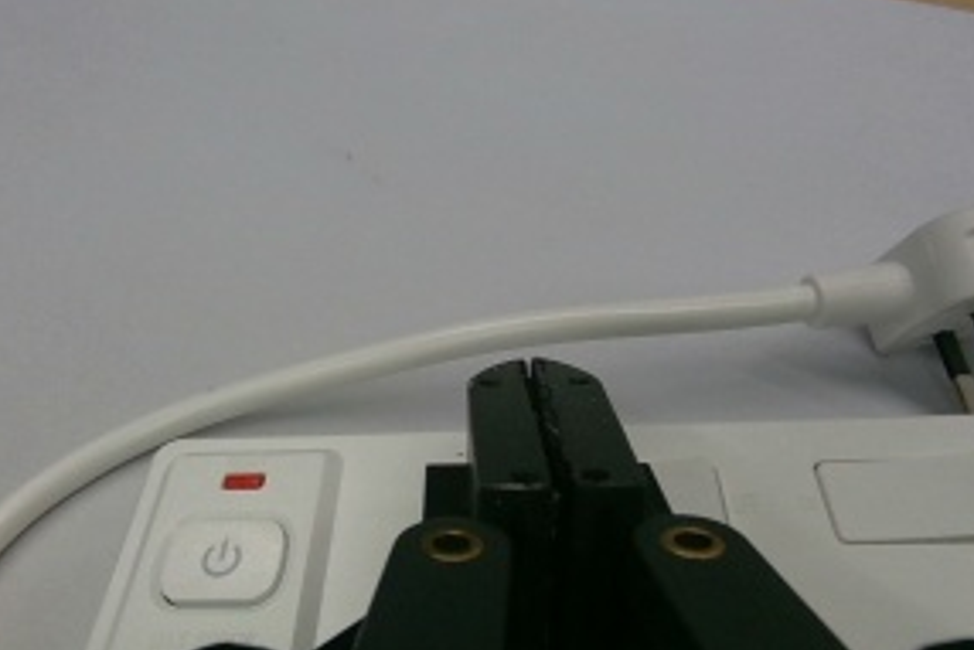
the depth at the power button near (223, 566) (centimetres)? 10.6 centimetres
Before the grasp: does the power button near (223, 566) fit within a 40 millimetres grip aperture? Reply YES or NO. YES
